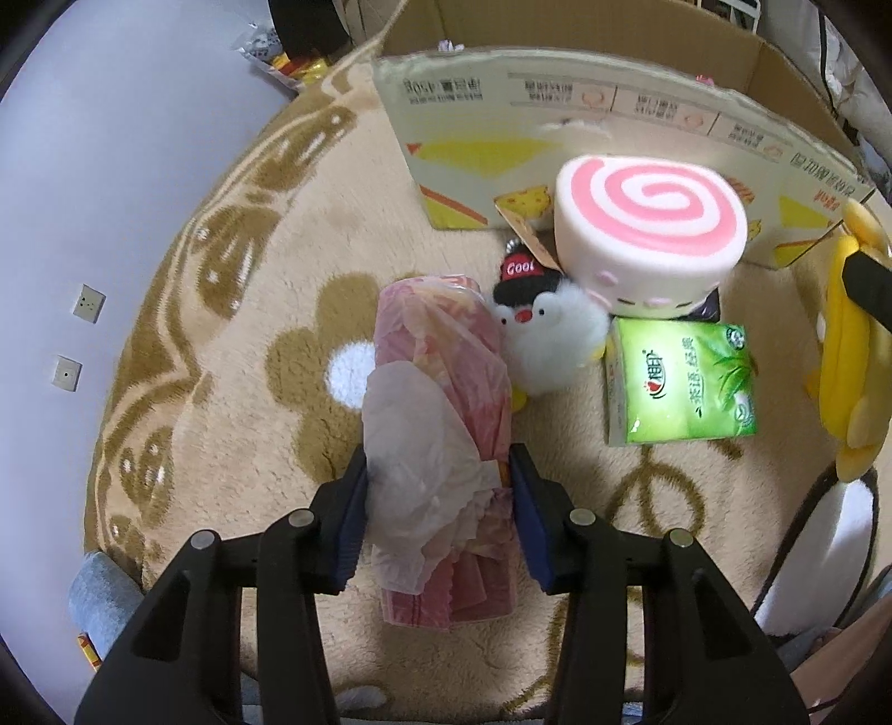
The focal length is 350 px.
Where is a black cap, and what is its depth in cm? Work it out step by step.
Pixel: (528, 289)
Opposite edges: (502, 304), (537, 260)
Size in pixels = sqrt((537 - 502)**2 + (304 - 260)**2) = 56 px
Physical size ~ 2.4 cm
Depth = focal length * physical size / size in pixels = 350 * 2.4 / 56 = 15.0 cm
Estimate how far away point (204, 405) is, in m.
0.18
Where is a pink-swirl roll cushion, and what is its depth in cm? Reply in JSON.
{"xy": [647, 229], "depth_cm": 9.3}
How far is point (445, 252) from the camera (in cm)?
18.2
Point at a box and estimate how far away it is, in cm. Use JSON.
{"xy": [558, 134], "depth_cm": 10.1}
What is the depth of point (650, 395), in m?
0.12
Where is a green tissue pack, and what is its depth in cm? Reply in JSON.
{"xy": [680, 385], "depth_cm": 11.5}
